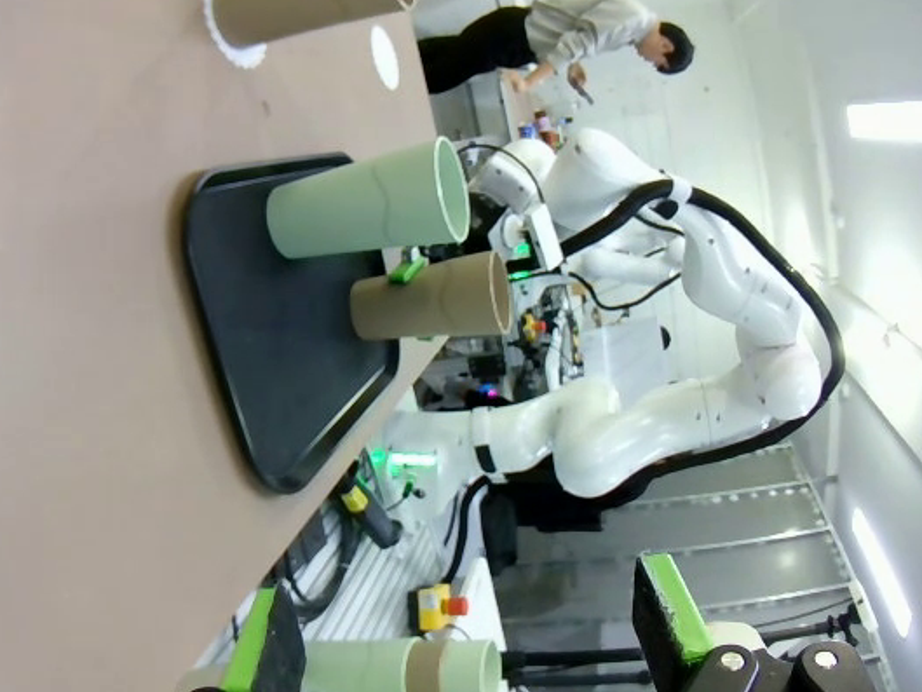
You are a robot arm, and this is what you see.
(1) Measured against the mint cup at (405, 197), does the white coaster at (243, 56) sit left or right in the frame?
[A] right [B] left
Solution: [B]
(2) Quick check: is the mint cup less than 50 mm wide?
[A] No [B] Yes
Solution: [A]
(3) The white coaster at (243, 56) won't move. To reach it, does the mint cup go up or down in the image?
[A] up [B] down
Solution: [A]
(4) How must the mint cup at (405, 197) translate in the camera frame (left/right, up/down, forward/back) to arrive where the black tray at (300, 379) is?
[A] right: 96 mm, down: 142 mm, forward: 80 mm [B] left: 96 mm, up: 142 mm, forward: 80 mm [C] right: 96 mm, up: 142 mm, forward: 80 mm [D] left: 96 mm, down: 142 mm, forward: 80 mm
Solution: [D]
